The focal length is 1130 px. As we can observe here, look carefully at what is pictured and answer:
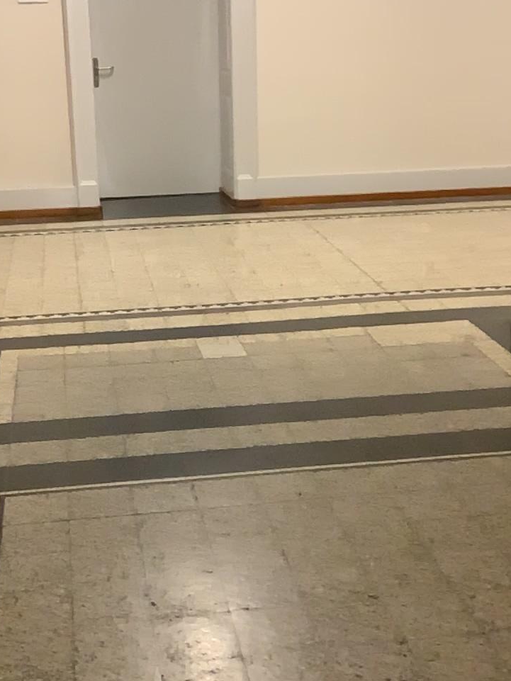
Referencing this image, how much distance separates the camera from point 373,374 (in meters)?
4.64

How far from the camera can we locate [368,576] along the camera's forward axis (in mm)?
3112

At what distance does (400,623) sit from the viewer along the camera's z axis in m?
2.88

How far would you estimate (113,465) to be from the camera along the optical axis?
12.6 feet

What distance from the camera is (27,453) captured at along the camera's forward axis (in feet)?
12.9

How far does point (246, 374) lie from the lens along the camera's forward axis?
4.67 metres

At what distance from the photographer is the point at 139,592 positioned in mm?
3032
